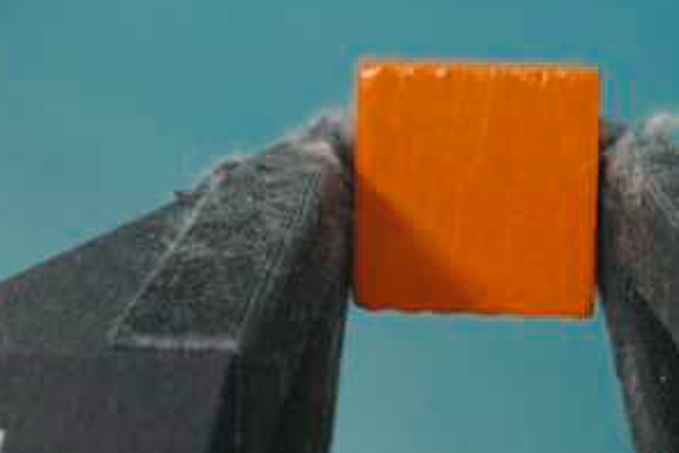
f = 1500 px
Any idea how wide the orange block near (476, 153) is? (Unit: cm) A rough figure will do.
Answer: 2 cm
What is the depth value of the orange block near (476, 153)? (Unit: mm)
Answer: 139 mm
